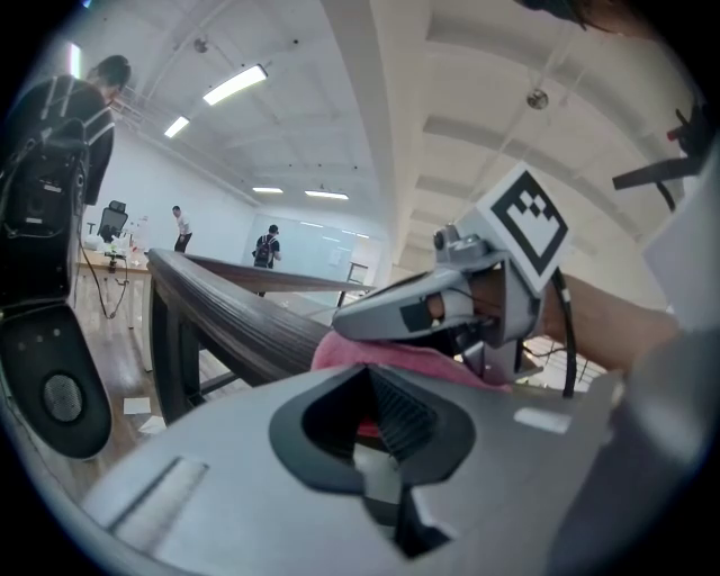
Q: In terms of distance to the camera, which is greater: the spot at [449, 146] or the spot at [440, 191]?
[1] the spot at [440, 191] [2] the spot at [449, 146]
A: [1] the spot at [440, 191]
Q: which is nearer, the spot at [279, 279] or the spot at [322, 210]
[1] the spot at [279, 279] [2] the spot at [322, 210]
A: [1] the spot at [279, 279]
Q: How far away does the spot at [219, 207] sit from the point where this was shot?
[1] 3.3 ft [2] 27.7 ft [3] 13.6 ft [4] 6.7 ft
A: [3] 13.6 ft
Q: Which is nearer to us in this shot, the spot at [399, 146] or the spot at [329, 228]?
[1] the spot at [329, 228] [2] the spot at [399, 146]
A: [2] the spot at [399, 146]
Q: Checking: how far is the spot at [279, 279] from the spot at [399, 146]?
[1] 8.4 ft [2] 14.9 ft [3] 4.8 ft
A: [3] 4.8 ft
